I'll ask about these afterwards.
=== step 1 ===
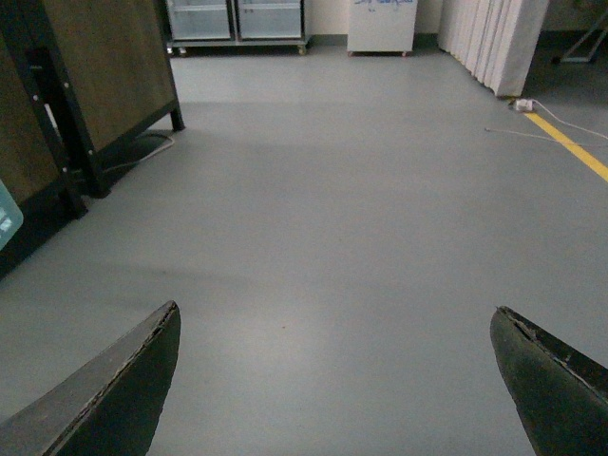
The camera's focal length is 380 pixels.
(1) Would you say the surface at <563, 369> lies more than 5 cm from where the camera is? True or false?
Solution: True.
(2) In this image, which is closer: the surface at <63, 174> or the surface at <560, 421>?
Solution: The surface at <560, 421>.
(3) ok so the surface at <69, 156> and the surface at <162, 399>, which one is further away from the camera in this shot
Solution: The surface at <69, 156>.
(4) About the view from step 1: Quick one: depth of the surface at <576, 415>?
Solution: About 7.3 cm.
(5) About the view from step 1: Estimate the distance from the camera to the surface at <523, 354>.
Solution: About 8.6 cm.
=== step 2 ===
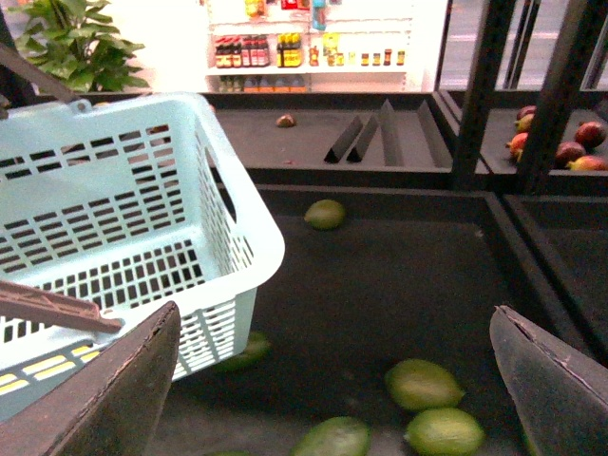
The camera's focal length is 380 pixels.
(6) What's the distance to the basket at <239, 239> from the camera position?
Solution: About 35.3 cm.
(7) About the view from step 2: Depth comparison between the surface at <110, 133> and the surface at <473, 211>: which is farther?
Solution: The surface at <473, 211>.
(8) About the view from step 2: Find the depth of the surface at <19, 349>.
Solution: About 22.2 cm.
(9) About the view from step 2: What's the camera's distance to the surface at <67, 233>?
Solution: About 48.9 cm.
